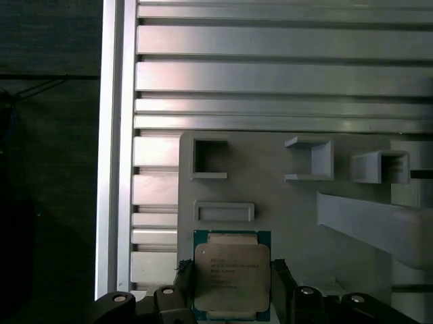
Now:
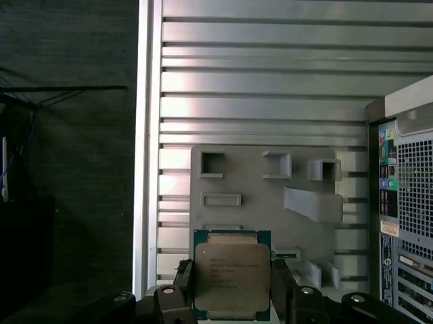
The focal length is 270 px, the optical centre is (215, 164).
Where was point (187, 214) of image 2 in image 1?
[174, 232]
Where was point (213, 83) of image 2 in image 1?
[211, 41]
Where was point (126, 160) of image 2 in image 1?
hidden
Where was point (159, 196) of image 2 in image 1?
[133, 206]
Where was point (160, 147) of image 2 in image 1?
[135, 134]
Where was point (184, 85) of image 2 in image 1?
[170, 44]
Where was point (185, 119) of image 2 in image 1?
[172, 93]
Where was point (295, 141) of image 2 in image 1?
[332, 126]
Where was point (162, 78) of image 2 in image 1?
[139, 34]
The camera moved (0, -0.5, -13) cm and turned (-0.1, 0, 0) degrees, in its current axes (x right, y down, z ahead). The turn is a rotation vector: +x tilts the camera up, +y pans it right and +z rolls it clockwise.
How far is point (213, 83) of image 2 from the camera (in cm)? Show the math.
Same point in image 1: (211, 41)
Lens distortion: small
Without the rotation = (211, 41) rotated by (0.1, 0, 0) degrees = (211, 40)
Shift in y = 40 − 83 = -43 px
Pixels from centre = 40 − 164 = -124 px
Depth = (focal length × move down − pixels from centre × move ahead) / shift = (270 × (-0.5) − (-124) × (-13)) / (-43) = (-135 − 1612) / (-43) = -1747 / (-43) = 40.6 cm
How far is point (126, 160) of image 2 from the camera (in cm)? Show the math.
Same point in image 1: hidden, so can't triangulate
Depth ≈ 123.9 cm
